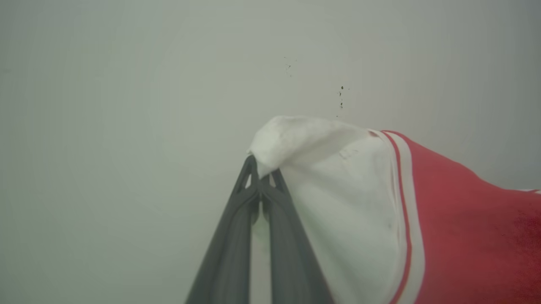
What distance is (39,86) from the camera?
28.4 cm
